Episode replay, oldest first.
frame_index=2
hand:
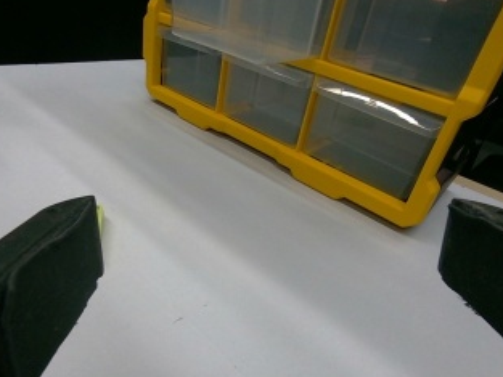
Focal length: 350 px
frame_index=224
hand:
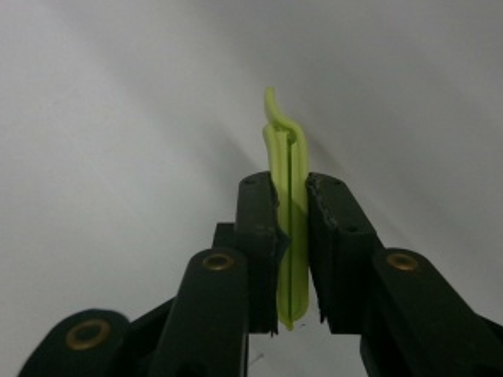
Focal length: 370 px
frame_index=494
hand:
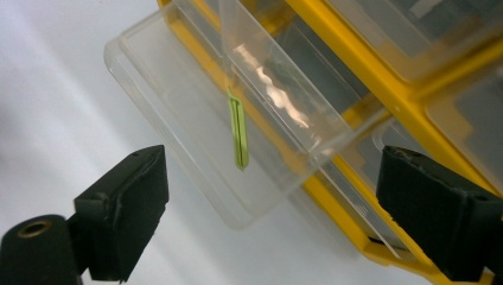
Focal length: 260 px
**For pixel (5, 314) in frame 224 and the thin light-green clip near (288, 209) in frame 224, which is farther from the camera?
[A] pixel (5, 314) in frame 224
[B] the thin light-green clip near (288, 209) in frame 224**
A

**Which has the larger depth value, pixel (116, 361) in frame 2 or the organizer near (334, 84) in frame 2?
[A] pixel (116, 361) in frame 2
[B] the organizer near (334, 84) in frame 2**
B

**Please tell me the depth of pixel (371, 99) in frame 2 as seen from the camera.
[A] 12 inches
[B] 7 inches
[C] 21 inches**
A

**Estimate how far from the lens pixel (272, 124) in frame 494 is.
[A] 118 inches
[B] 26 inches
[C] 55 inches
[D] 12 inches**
D

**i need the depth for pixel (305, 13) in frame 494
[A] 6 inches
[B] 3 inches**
A

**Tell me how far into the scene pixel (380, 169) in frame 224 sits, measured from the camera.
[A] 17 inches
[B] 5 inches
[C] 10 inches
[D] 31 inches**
B

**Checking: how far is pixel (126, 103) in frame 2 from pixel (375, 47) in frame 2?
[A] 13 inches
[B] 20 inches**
A

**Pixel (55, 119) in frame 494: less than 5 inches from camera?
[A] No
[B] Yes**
A

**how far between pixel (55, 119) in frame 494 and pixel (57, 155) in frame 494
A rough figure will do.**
2 inches.

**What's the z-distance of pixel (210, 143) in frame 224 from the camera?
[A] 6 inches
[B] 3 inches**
A

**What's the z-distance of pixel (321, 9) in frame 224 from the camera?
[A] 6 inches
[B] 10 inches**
A

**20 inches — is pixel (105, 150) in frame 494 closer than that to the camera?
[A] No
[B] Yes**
B

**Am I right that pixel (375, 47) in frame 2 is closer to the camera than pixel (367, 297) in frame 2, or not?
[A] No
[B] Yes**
A

